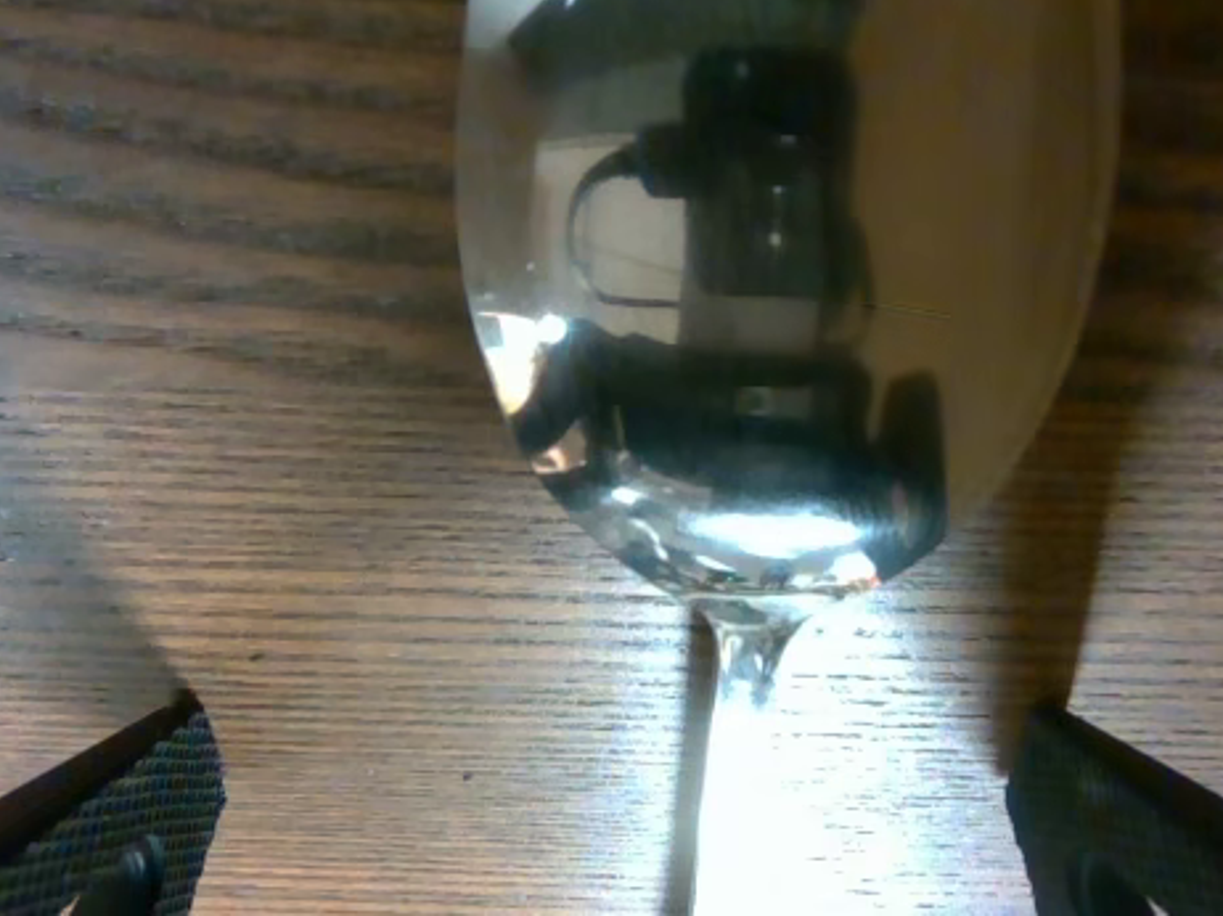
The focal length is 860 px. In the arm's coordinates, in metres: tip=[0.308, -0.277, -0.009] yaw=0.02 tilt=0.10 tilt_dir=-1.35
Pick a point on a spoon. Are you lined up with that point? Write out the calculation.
Spoon: pixel (790, 149)
Spot straight below the gripper: (601, 740)
Gap right in the image ≈ 0.011 m
Gap up in the image ≈ 0.066 m
Image right, in the arm's axes = (cos(yaw), sin(yaw)) = (cos(0.02), sin(0.02)) = (1.000, 0.020)
Image up, in the arm's axes = (-sin(yaw), cos(yaw)) = (-0.020, 1.000)
Move = gap right * image right + gap up * image up = 0.011 * (1.000, 0.020) + 0.066 * (-0.020, 1.000) = (0.010, 0.066) m
New position = tip + move = (0.308, -0.277) + (0.010, 0.066) = (0.318, -0.211) m
Length of the move = sqrt(0.010^2 + 0.066^2) = 0.067 m
Lined up (within 0.02 m)? 0.067 >= 0.02, so no
